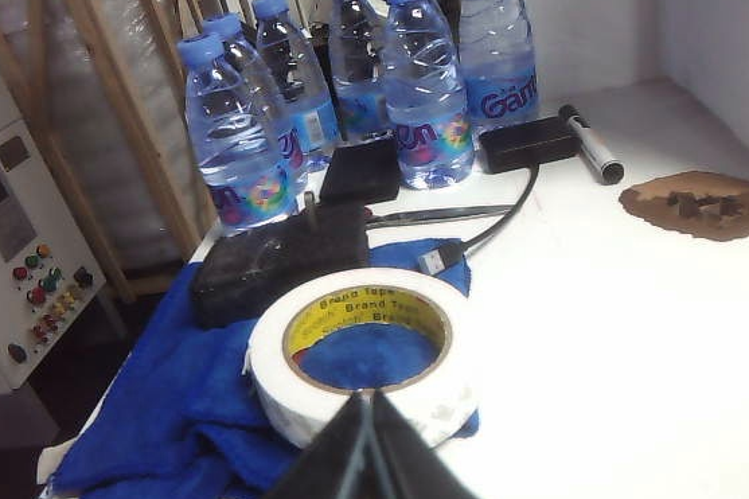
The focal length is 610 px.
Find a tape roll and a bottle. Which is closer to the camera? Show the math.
Tape roll: pixel (436, 400), depth ≈ 27.5 cm
Bottle: pixel (426, 100), depth ≈ 48.7 cm
Depths: 27.5 < 48.7
Closer to the camera: tape roll
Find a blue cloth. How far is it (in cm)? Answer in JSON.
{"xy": [182, 439], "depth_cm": 32.4}
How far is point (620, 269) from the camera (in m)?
0.374
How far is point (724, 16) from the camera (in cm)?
46.4
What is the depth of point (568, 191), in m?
0.466
